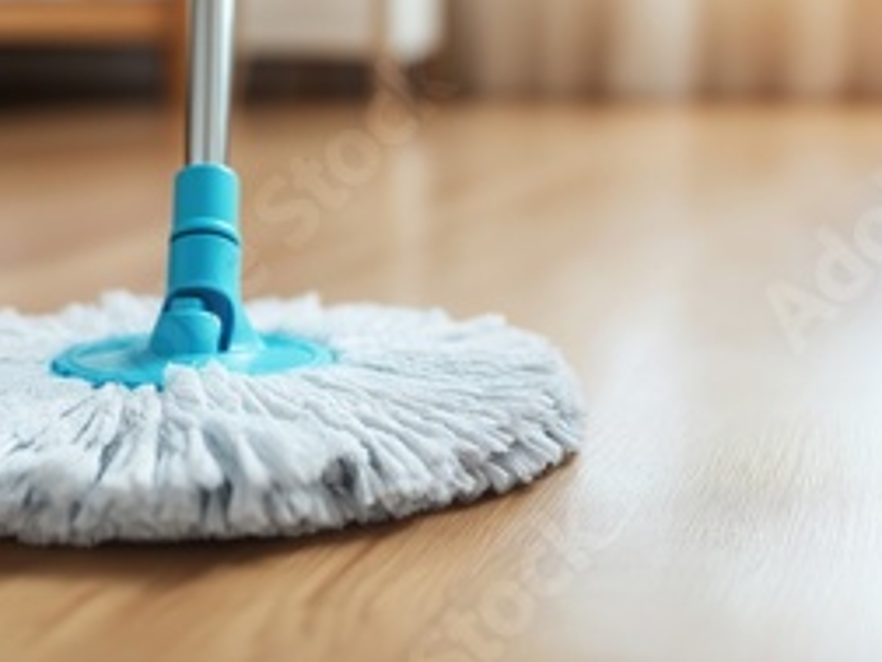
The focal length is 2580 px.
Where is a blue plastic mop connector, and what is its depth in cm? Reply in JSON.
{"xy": [197, 302], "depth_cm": 108.7}
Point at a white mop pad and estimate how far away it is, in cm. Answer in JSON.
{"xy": [190, 429], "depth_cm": 103.5}
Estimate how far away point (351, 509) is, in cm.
102.6
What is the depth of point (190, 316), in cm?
108.5
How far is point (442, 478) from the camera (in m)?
1.038
